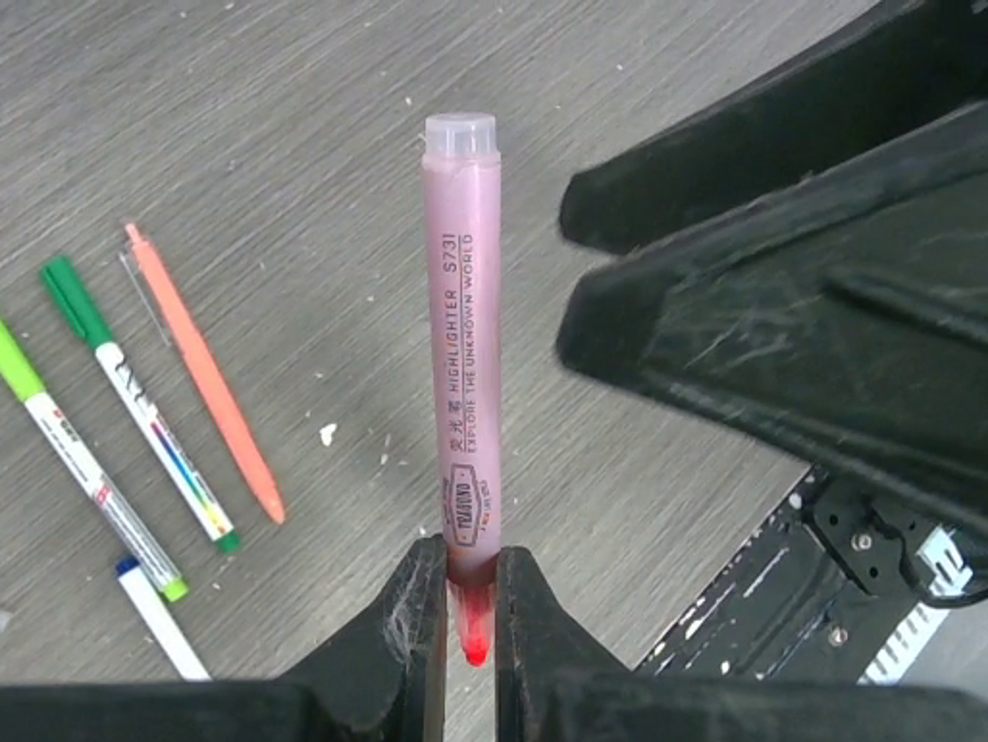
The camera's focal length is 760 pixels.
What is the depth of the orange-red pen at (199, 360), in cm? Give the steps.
True span ≈ 14.3 cm
Edge pixels: (131, 224), (280, 523)
Apparent span = √((280 − 131)² + (523 − 224)²) = 334 px
Distance = focal length × true span ÷ apparent span = 760 × 14.3 ÷ 334 = 32.5 cm
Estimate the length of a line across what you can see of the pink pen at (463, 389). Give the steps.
True span ≈ 1.1 cm
Edge pixels: (434, 389), (499, 389)
Apparent span = 499 − 434 = 65 px
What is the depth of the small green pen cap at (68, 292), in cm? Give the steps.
True span ≈ 4.0 cm
Edge pixels: (50, 260), (99, 345)
Apparent span = √((99 − 50)² + (345 − 260)²) = 98 px
Distance = focal length × true span ÷ apparent span = 760 × 4.0 ÷ 98 = 31.0 cm
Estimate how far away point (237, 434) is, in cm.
32.6
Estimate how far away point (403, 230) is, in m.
0.36
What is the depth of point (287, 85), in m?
0.35
